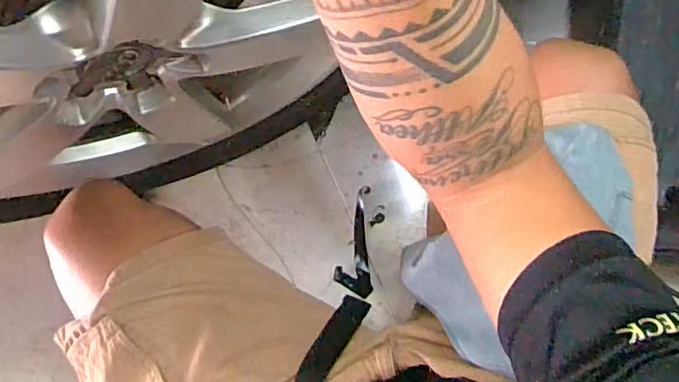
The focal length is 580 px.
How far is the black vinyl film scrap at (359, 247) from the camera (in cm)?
85.0
